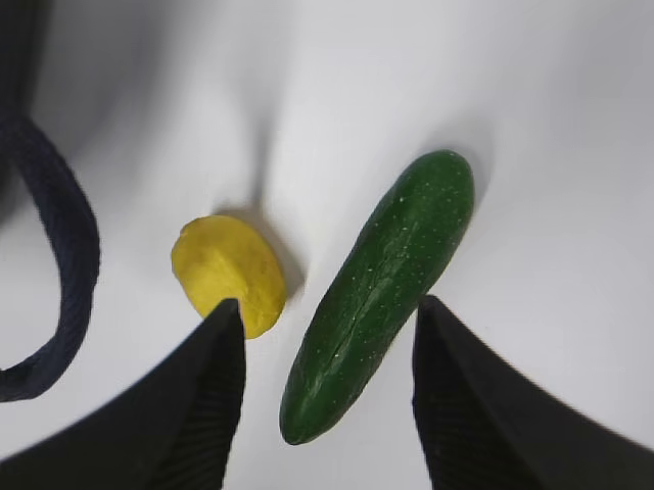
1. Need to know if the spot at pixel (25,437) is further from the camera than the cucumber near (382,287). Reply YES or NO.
YES
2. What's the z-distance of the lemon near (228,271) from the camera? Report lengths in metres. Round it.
approximately 0.24m
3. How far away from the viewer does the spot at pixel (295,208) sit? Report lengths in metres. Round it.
approximately 0.27m
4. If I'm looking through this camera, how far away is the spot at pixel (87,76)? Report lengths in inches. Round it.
approximately 11in
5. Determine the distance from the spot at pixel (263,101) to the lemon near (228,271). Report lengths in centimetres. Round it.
approximately 9cm
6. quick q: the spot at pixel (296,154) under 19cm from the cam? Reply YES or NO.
NO
